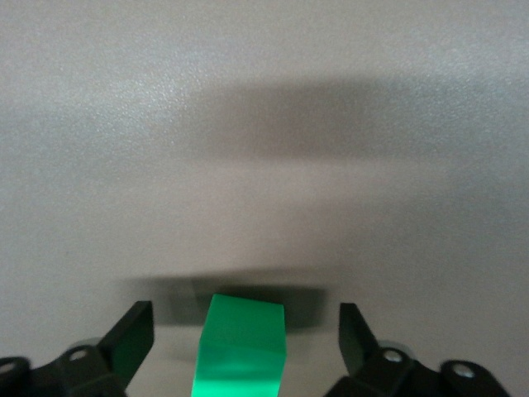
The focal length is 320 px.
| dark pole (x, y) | can't see any dark pole |
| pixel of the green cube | (241, 346) |
